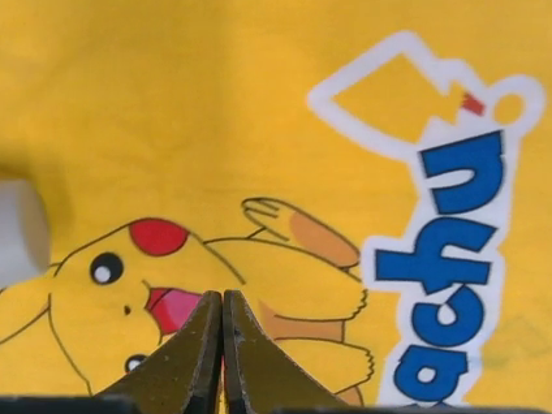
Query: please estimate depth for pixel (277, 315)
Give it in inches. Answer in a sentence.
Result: The distance between the lens and pixel (277, 315) is 13.3 in.
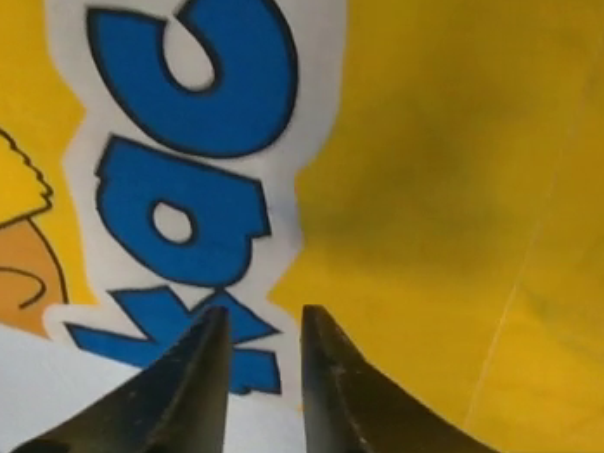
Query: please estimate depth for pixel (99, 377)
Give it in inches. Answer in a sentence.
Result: The distance between the lens and pixel (99, 377) is 9.4 in.
